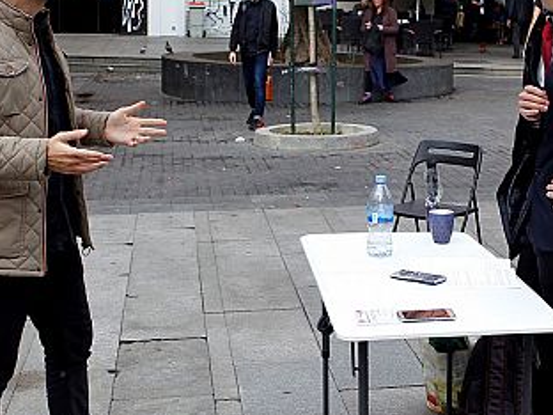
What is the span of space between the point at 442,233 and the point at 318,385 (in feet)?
3.71

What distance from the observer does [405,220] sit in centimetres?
817

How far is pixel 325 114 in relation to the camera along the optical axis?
15.4 meters

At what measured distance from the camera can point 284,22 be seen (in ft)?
91.8

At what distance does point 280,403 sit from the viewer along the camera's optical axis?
16.1 ft

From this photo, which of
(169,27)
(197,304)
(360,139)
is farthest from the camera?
(169,27)

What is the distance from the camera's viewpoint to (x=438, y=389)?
459 cm

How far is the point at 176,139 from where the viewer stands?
1321 centimetres

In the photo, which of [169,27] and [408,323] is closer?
[408,323]

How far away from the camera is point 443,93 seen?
17981 millimetres

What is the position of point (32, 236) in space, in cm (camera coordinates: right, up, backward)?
(-72, -9, -353)

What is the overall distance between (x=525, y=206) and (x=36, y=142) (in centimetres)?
159

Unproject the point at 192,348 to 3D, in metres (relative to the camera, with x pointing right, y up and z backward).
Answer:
(-0.40, -0.67, -5.66)

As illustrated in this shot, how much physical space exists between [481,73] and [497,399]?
18.8 m

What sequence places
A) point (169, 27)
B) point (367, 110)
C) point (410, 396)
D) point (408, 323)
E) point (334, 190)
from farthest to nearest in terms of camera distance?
1. point (169, 27)
2. point (367, 110)
3. point (334, 190)
4. point (410, 396)
5. point (408, 323)

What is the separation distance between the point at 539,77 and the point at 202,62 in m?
13.1

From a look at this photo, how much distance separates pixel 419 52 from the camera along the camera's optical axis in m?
25.2

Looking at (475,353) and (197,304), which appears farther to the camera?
(197,304)

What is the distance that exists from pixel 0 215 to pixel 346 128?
9.69 meters

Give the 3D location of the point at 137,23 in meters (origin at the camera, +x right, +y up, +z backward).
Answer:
(-3.69, 4.88, -31.56)

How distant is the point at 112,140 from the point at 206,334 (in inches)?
89.8

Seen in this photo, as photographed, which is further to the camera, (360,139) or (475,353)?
(360,139)

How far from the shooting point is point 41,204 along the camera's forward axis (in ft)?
11.7
